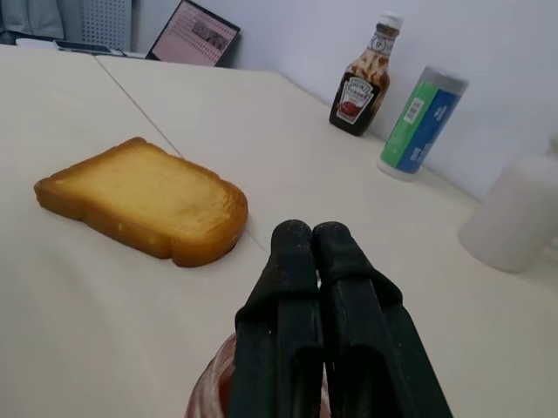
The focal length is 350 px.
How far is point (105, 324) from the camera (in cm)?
18.8
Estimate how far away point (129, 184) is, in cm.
26.3
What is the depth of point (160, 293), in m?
0.215
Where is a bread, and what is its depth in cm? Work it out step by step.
Position in the image: (144, 196)
Opposite edges: (75, 165), (238, 238)
Size in the image = √((238 − 75)² + (238 − 165)²) = 179 px
Real size ≈ 13.6 cm
Distance = focal length × real size / size in the image = 350 × 13.6 / 179 = 26.6 cm
